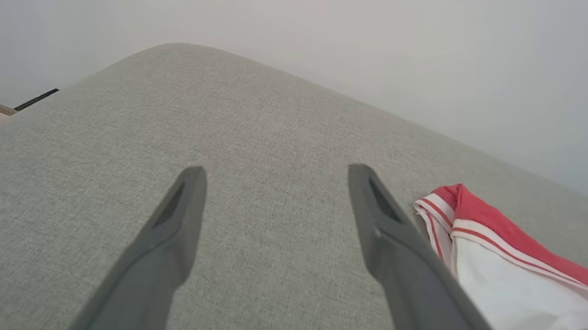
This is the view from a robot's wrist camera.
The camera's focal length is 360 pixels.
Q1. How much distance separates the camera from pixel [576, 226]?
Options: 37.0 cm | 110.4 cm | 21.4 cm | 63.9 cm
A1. 37.0 cm

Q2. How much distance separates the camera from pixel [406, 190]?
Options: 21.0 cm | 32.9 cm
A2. 32.9 cm

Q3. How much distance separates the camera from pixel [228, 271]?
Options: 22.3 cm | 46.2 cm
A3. 22.3 cm

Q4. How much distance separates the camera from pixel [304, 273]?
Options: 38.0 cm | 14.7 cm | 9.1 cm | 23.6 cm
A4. 23.6 cm

